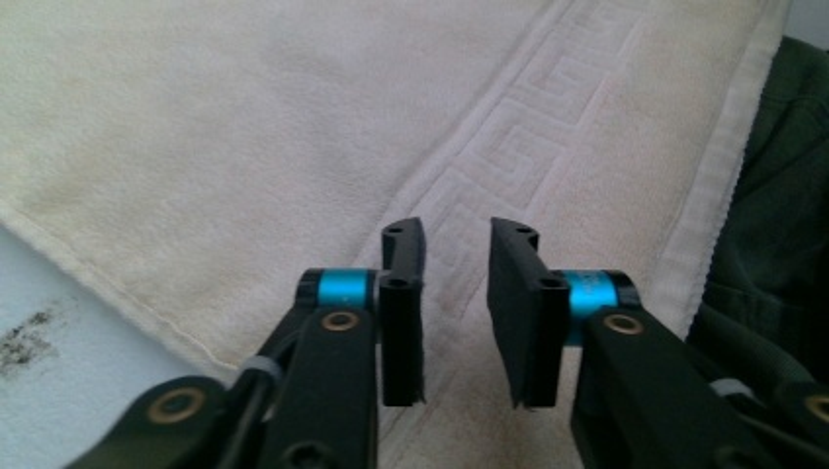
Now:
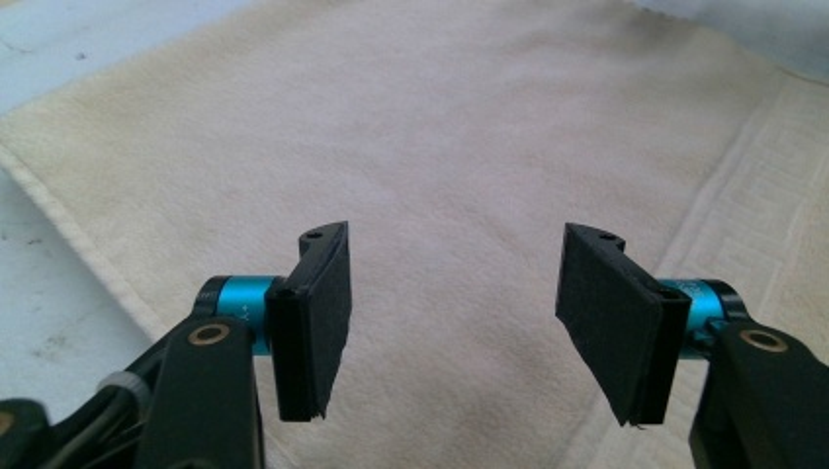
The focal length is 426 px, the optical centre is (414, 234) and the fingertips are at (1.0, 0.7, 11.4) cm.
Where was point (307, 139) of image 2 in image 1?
[152, 24]
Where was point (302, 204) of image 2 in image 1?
[141, 80]
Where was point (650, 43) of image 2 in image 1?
out of view
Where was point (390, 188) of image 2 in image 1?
[231, 56]
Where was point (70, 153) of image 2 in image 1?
out of view
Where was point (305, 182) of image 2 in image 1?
[147, 62]
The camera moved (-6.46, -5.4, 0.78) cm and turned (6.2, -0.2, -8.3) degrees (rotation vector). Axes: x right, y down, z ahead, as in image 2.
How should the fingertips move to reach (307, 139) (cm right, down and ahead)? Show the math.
Match in image 1: (152, 24)
Lens distortion: small
With the camera's turn undone = (152, 24) rotated by (-6.2, 0.2, 8.3) degrees = (195, 46)
Parallax in x = 195 - 307 = -112 px
Pixels from centre = 195 - 414 = -219 px
Depth = (focal length · move right - pixels from centre · move ahead) / parallax = (426 · (-6.46) - (-219) · 0.78) / (-112) = (-2751.96 - (-170.82)) / (-112) = -2581.14 / (-112) = 23.0 cm
Right of the camera = (x - centre x) · depth / focal length = (307 - 414) · 23.0 / 426 = -5.8 cm
Down from the camera = (y - centre y) · depth / focal length = (139 - 234) · 23.0 / 426 = -5.1 cm
From the fingertips = (right, down, depth) - fingertips = (-5.8, -5.1, 23.0) - (1.0, 0.7, 11.4) = (-6.8, -5.8, 11.6) cm
Between the fingers? no
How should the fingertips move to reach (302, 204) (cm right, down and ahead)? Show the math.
Match in image 1: (141, 80)
Lens distortion: small
With the camera's turn undone = (141, 80) rotated by (-6.2, 0.2, 8.3) degrees = (174, 95)
Parallax in x = 174 - 302 = -128 px
Pixels from centre = 174 - 414 = -240 px
Depth = (focal length · move right - pixels from centre · move ahead) / parallax = (426 · (-6.46) - (-240) · 0.78) / (-128) = (-2751.96 - (-187.2)) / (-128) = -2564.76 / (-128) = 20.0 cm
Right of the camera = (x - centre x) · depth / focal length = (302 - 414) · 20.0 / 426 = -5.3 cm
Down from the camera = (y - centre y) · depth / focal length = (204 - 234) · 20.0 / 426 = -1.4 cm
From the fingertips = (right, down, depth) - fingertips = (-5.3, -1.4, 20.0) - (1.0, 0.7, 11.4) = (-6.3, -2.1, 8.6) cm
Between the fingers? no
